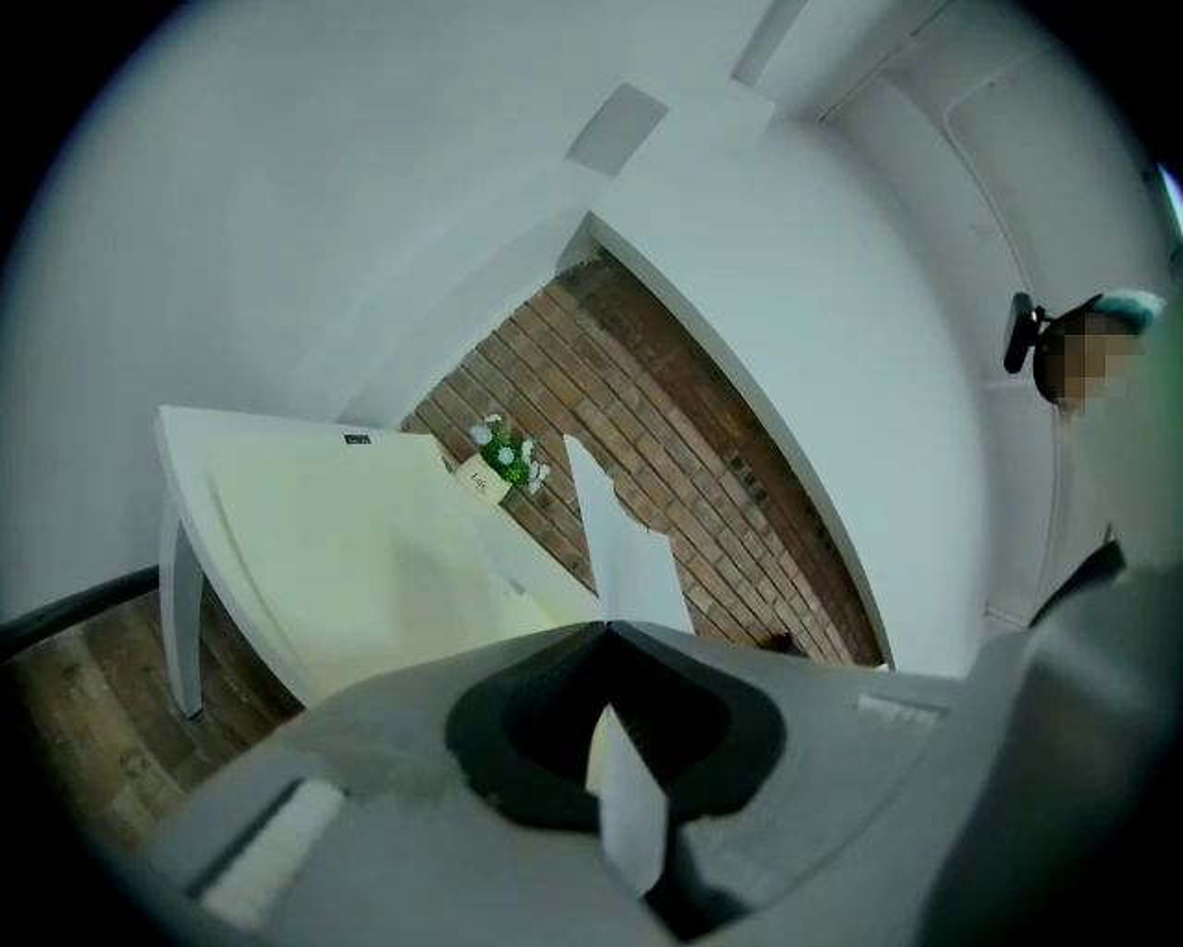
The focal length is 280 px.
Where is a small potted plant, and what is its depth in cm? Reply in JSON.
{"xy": [503, 461], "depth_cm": 56.1}
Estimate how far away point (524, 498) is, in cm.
70.1
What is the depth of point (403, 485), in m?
0.278
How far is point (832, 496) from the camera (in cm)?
64.8
